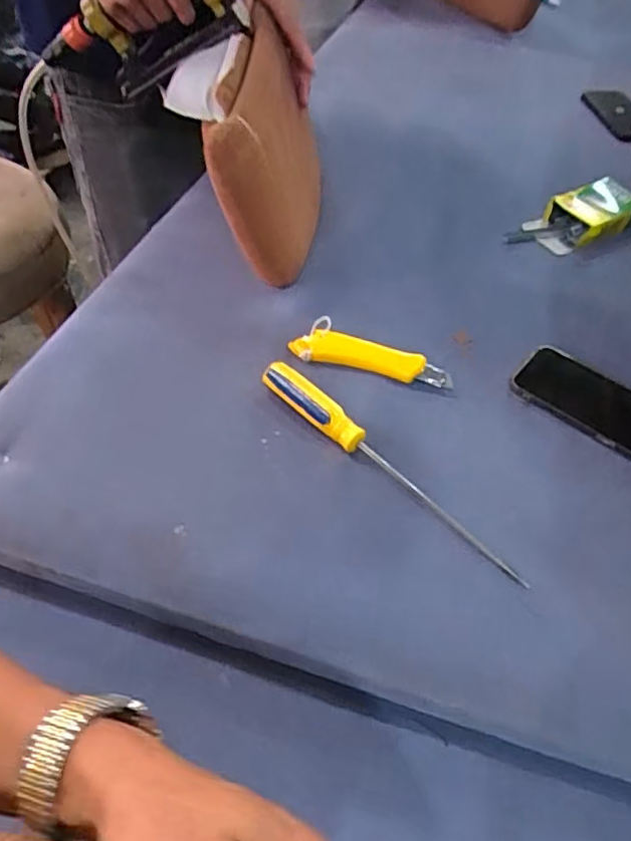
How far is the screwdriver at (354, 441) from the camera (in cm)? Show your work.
Edge pixels: (267, 367), (529, 587)
Actual size across the line of sight ≈ 29.5 cm
Size in the image = √((529 - 267)² + (587 - 367)²) = 342 px
Focal length ≈ 590 px
Distance = focal length × actual size / size in the image = 590 × 29.5 / 342 = 50.9 cm
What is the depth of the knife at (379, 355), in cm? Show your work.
Edge pixels: (287, 344), (449, 381)
Actual size across the line of sight ≈ 16.7 cm
Size in the image = √((449 - 287)² + (381 - 344)²) = 166 px
Distance = focal length × actual size / size in the image = 590 × 16.7 / 166 = 59.4 cm
